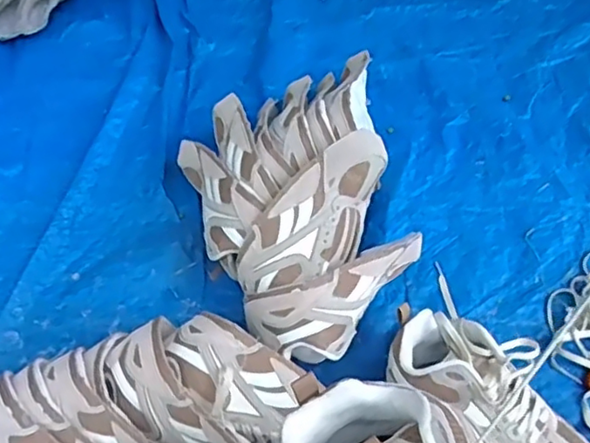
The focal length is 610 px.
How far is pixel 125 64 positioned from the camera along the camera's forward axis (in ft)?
3.40

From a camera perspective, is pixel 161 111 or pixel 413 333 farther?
pixel 161 111

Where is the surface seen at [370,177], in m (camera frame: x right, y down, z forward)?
(0.088, -0.051, 0.706)

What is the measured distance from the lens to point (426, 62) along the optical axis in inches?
38.88

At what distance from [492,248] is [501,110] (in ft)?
0.78

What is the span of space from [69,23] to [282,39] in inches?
15.30

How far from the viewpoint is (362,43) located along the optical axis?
100.7 centimetres

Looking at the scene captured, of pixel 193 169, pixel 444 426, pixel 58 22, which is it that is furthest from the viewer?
pixel 58 22

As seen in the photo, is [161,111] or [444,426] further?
[161,111]

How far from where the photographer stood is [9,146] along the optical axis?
967mm

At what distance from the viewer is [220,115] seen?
832 millimetres

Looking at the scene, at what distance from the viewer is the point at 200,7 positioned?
1100mm

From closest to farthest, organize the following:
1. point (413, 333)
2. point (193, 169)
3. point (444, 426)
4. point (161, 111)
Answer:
point (444, 426) → point (413, 333) → point (193, 169) → point (161, 111)

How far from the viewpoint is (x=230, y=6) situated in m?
1.10

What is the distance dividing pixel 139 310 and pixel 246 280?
0.624 feet

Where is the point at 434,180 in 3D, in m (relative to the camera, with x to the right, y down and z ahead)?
(0.201, -0.060, 0.881)

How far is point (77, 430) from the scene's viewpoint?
0.60 m

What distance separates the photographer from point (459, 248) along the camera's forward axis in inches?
32.47

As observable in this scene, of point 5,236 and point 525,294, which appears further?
point 5,236

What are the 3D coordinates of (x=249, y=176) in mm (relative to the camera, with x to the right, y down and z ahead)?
(-54, -53, 731)

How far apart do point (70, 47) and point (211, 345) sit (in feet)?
2.25

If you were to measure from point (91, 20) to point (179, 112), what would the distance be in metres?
0.28

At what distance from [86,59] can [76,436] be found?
0.68 metres
